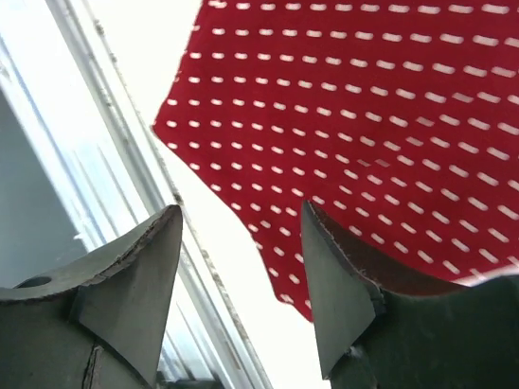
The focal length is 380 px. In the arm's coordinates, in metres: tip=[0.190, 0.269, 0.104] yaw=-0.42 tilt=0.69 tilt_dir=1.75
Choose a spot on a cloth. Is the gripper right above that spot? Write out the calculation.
Cloth: pixel (366, 77)
Going straight down, the gripper lands at: (293, 166)
Offset right in the picture ≈ 0.036 m
Offset up in the picture ≈ 0.048 m
Picture right, in the arm's axes = (cos(yaw), sin(yaw)) = (cos(-0.42), sin(-0.42)) = (0.913, -0.408)
Picture up, in the arm's axes = (-sin(yaw), cos(yaw)) = (0.408, 0.913)
Move = offset right × picture right + offset up × picture up = 0.036 × (0.913, -0.408) + 0.048 × (0.408, 0.913) = (0.052, 0.029) m
New position = tip + move = (0.190, 0.269) + (0.052, 0.029) = (0.242, 0.298) m
Distance to move = √(0.052² + 0.029²) = 0.060 m
Lined up (within 0.02 m)? 0.060 ≥ 0.02, so no
